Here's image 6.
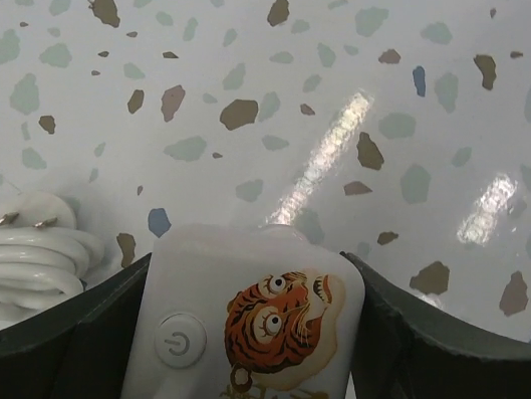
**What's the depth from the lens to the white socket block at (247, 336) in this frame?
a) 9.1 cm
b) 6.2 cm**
a) 9.1 cm

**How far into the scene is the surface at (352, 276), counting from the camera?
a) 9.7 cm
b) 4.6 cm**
a) 9.7 cm

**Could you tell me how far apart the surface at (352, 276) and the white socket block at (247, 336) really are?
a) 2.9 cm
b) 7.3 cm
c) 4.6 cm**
a) 2.9 cm

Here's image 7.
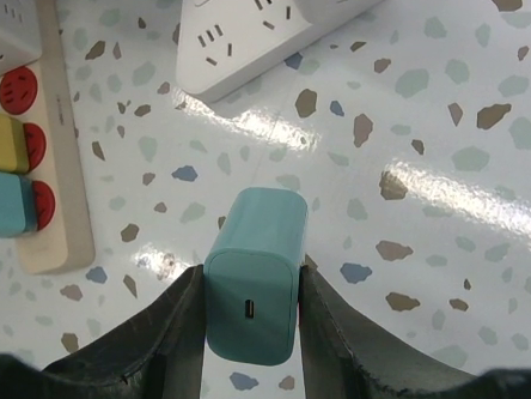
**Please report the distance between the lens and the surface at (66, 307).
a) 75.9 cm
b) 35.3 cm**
b) 35.3 cm

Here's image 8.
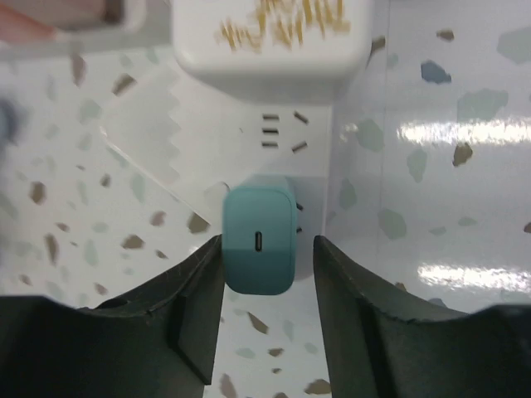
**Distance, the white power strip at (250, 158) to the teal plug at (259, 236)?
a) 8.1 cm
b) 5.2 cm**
b) 5.2 cm

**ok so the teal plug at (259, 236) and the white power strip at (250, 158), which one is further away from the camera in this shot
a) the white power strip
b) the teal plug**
a) the white power strip

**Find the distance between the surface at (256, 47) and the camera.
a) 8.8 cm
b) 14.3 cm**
a) 8.8 cm

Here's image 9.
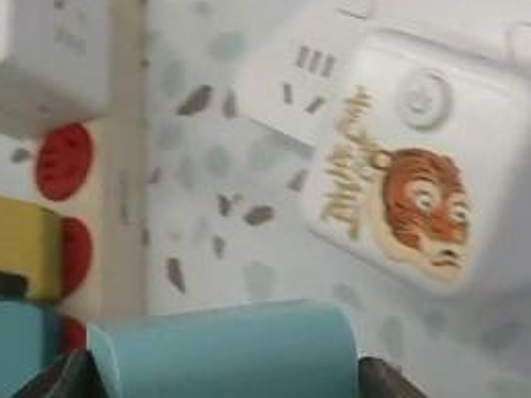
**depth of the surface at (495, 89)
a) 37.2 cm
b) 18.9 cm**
b) 18.9 cm

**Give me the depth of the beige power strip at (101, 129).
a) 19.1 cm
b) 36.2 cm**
b) 36.2 cm

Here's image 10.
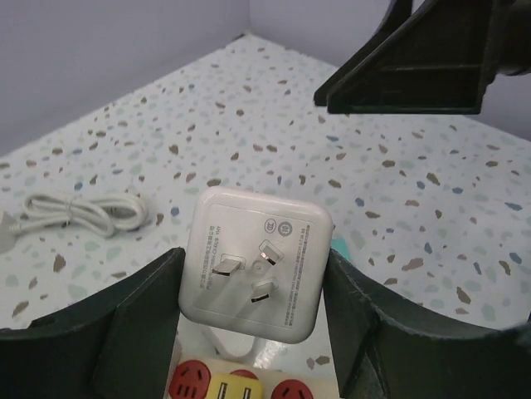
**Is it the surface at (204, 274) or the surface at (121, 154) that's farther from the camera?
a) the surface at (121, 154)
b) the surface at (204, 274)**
a) the surface at (121, 154)

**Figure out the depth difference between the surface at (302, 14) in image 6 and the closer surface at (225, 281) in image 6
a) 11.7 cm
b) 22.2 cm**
a) 11.7 cm

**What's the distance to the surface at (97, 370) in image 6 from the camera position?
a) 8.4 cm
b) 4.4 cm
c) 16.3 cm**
a) 8.4 cm

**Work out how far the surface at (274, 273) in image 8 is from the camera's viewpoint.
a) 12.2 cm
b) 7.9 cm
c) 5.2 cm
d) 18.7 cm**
a) 12.2 cm

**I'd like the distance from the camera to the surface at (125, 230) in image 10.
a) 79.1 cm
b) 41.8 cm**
b) 41.8 cm

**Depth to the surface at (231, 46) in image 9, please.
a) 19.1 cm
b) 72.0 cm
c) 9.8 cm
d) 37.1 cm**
d) 37.1 cm

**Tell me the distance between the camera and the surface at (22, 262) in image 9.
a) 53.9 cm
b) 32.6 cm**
b) 32.6 cm

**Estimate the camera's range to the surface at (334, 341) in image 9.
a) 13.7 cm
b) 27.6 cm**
a) 13.7 cm

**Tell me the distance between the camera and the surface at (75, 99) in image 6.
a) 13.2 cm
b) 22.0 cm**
b) 22.0 cm

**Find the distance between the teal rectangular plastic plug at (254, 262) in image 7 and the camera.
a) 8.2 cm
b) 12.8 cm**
b) 12.8 cm

